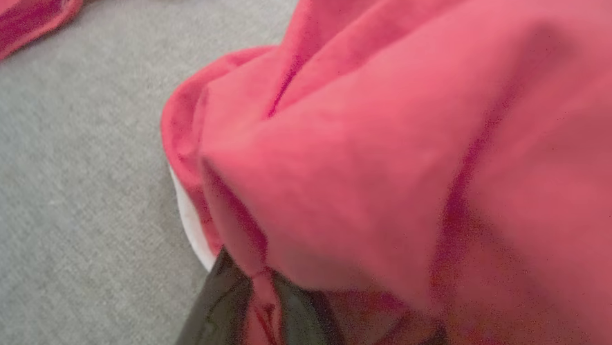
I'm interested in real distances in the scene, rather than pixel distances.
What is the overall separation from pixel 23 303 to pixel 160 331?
1.68 inches

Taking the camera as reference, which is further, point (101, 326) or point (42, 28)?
point (42, 28)

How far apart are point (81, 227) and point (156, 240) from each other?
26 mm

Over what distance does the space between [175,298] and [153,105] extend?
0.274 feet

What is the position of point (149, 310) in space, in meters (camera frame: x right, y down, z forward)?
(-0.045, 0.039, 0.090)

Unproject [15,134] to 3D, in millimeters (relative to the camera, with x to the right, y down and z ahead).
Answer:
(-115, -16, 122)

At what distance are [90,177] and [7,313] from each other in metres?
0.050

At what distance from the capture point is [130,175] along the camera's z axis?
116mm

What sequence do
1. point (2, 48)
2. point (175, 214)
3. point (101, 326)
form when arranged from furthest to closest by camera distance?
point (2, 48) > point (175, 214) > point (101, 326)

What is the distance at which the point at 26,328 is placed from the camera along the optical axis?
0.082 metres

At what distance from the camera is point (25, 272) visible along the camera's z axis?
9.1cm

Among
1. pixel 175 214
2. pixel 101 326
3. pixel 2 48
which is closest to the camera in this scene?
pixel 101 326

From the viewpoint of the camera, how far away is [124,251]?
0.325 ft

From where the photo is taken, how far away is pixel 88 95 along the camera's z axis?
13.8 cm

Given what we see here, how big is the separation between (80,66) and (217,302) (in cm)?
13.8

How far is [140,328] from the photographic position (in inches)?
3.41

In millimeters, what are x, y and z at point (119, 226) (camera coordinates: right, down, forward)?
(-61, 18, 104)

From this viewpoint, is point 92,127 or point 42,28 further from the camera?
point 42,28

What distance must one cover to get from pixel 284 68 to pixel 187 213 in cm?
5.4

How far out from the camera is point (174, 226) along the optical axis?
4.19 inches

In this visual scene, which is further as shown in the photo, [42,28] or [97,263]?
[42,28]

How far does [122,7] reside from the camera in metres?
0.182

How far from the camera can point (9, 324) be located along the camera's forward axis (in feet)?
0.269
